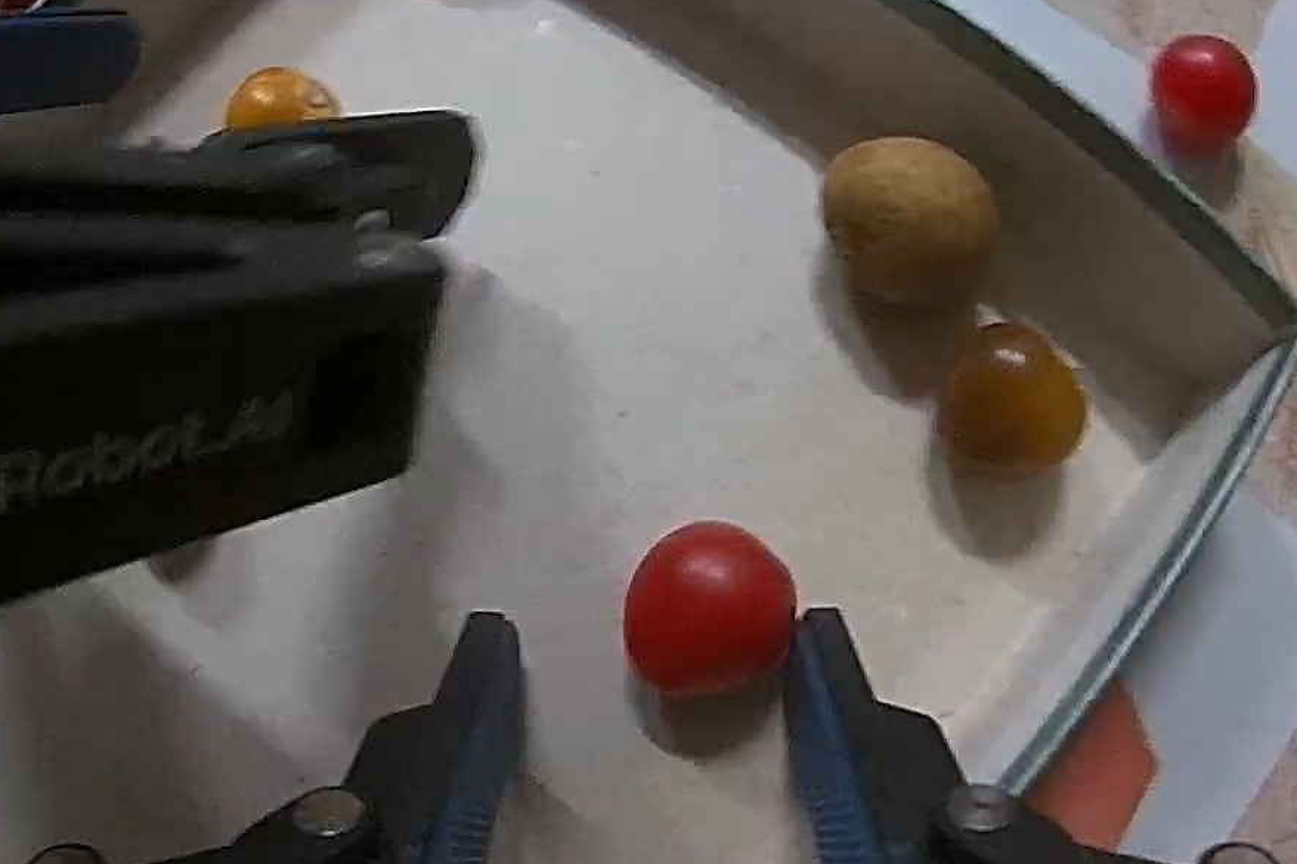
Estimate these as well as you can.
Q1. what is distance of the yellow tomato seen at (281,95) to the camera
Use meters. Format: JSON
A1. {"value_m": 0.139}

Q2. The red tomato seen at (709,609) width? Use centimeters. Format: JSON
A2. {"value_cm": 2.3}

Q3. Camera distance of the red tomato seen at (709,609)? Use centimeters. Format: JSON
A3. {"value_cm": 11.1}

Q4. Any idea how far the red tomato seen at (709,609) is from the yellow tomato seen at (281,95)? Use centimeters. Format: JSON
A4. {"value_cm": 10.9}

